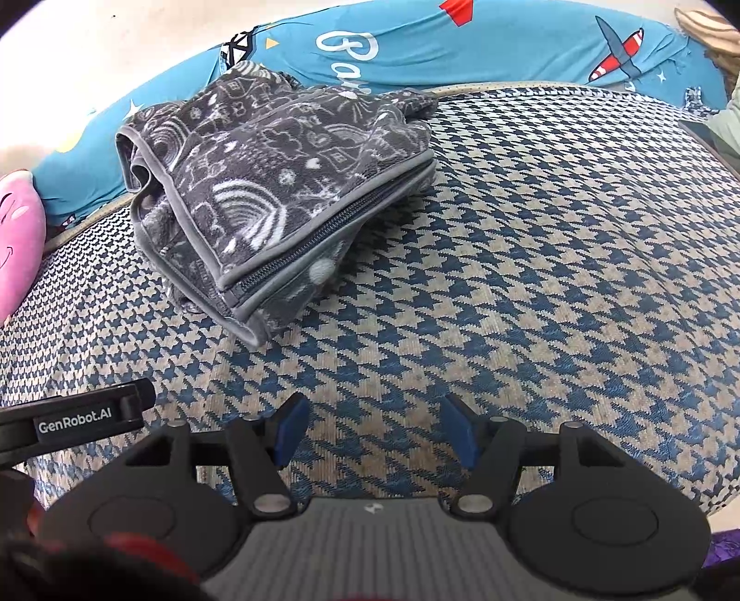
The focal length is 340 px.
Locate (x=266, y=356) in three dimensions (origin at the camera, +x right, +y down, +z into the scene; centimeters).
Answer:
(-6.7, 2.2, 20.8)

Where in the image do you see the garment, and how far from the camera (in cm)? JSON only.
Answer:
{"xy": [278, 185], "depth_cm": 18.9}

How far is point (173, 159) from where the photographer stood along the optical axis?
20.7cm

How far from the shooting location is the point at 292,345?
0.687 feet

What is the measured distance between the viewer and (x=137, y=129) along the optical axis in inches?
8.16

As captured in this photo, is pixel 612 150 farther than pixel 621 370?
Yes

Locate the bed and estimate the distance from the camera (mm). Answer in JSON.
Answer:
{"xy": [509, 46], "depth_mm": 372}

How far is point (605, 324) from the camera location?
17.1 centimetres

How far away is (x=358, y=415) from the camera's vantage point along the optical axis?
174mm

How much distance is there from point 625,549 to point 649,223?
0.282 m

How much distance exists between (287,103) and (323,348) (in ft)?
0.634

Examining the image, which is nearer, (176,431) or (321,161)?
(176,431)

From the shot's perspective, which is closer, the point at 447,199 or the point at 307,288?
the point at 307,288

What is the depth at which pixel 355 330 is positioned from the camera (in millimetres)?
207

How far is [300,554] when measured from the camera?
4.5 centimetres

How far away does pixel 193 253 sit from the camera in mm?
195

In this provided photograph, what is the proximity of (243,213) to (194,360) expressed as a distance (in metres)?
0.109

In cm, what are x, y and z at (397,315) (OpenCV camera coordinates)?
(1.5, -0.3, 20.7)

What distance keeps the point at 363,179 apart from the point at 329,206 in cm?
2.6
